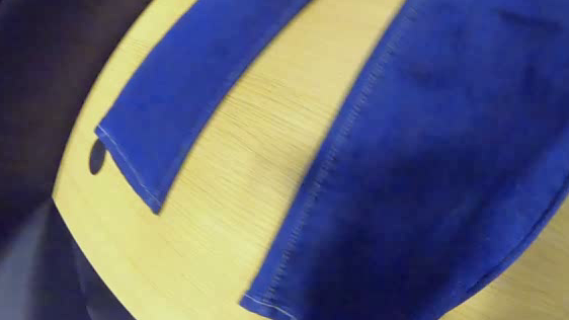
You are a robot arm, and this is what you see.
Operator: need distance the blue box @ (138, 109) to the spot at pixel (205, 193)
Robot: This photo doesn't show any blue box.
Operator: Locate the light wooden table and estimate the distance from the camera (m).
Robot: (223, 225), 0.244 m
